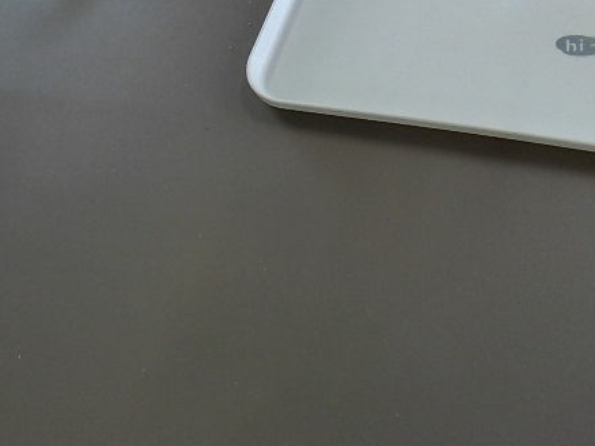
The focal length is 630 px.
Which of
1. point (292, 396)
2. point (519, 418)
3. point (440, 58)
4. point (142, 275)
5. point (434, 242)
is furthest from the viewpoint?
point (440, 58)

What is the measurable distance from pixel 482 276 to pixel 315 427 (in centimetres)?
12.0

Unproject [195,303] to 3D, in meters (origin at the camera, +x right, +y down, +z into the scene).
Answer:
(-0.061, 0.048, 0.367)

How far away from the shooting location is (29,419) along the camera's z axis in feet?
1.161

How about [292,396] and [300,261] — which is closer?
[292,396]

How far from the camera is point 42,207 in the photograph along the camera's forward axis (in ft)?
1.396

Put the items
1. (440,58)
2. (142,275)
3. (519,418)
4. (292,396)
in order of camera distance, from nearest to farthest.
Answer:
1. (519,418)
2. (292,396)
3. (142,275)
4. (440,58)

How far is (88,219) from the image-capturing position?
1.353 feet

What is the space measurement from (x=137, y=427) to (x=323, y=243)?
0.148 meters

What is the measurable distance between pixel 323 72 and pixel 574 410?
25.5 cm

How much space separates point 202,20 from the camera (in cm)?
47.6

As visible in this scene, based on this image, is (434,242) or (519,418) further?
(434,242)

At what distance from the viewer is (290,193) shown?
388 mm

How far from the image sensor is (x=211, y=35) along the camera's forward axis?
1.530ft

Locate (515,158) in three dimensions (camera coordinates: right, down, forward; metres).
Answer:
(0.126, -0.037, 0.368)

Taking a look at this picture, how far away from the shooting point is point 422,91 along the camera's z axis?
0.401 m

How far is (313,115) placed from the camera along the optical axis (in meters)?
0.413

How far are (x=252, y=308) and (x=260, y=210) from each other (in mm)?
65

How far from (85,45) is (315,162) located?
0.227 m

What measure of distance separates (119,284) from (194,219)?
6.1 cm

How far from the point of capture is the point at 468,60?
0.405 m

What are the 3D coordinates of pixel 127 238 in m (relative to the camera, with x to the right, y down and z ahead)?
(-0.109, 0.010, 0.399)
